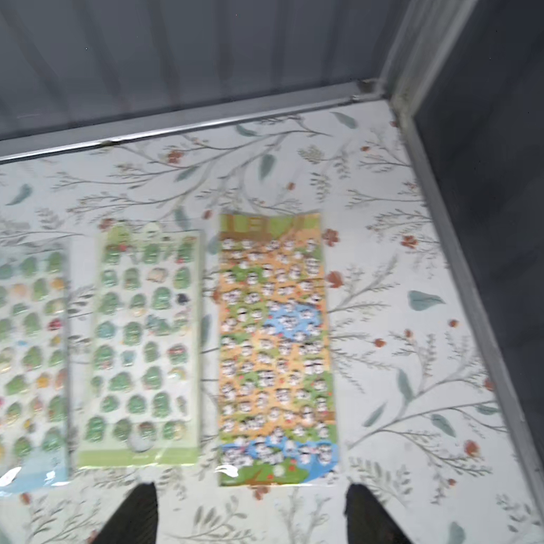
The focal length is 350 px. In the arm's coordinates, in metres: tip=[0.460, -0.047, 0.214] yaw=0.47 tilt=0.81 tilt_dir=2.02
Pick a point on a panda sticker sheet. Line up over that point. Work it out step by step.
Panda sticker sheet: pixel (275, 384)
Spot straight below the gripper: (250, 461)
Gap right in the image: about 0.021 m
Gap up in the image: about 0.057 m
Image right, in the arm's axes = (cos(yaw), sin(yaw)) = (cos(0.47), sin(0.47)) = (0.892, 0.453)
Image up, in the arm's axes = (-sin(yaw), cos(yaw)) = (-0.453, 0.892)
Move = gap right * image right + gap up * image up = 0.021 * (0.892, 0.453) + 0.057 * (-0.453, 0.892) = (-0.007, 0.060) m
Goal = tip + move = (0.460, -0.047) + (-0.007, 0.060) = (0.453, 0.013) m
Length of the move = sqrt((-0.007)^2 + 0.060^2) = 0.060 m
Lined up already (within 0.02 m)? 0.060 >= 0.02, so no
